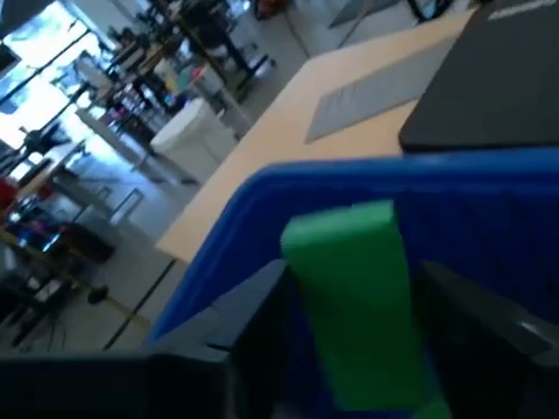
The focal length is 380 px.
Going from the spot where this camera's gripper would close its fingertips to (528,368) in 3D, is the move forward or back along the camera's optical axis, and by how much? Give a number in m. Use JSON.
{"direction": "back", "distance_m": 0.053}

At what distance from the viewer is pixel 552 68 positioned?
45.4cm

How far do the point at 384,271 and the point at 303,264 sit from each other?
2.1cm

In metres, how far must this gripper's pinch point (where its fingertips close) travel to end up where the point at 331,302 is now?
0.01

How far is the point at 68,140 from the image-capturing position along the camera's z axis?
482.2 centimetres

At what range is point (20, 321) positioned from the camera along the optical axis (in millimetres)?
3418

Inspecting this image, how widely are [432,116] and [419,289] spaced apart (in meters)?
0.51

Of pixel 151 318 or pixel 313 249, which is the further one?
pixel 151 318

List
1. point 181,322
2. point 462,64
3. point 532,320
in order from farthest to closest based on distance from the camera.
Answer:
1. point 462,64
2. point 181,322
3. point 532,320

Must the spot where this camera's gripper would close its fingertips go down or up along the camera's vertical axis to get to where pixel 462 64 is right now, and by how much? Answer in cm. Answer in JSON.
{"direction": "up", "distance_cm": 25.4}

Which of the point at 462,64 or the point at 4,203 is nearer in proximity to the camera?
the point at 462,64

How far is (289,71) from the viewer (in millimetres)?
3598

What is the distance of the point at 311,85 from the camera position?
3.410 feet

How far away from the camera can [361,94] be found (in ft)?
2.71

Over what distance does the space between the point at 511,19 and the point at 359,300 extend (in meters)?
0.69

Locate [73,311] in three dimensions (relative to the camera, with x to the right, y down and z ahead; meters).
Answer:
(-1.653, 0.828, 3.222)

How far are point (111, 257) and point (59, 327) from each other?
66.0cm

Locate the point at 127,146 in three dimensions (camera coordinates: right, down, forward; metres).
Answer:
(-1.760, -0.743, 4.617)

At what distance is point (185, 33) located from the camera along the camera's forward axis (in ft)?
12.03

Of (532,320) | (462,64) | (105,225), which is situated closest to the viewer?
(532,320)

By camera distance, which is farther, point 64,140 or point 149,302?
point 64,140

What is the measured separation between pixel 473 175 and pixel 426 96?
0.42 meters

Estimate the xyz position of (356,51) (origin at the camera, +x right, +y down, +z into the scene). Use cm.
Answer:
(21.4, -43.1, 101.6)

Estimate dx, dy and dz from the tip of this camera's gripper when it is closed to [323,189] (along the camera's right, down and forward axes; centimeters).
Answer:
(1.6, -3.6, 21.1)

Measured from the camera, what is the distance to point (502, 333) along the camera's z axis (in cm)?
6.2

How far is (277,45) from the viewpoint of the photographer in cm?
444.7

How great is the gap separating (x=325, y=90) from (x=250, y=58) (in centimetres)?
368.0
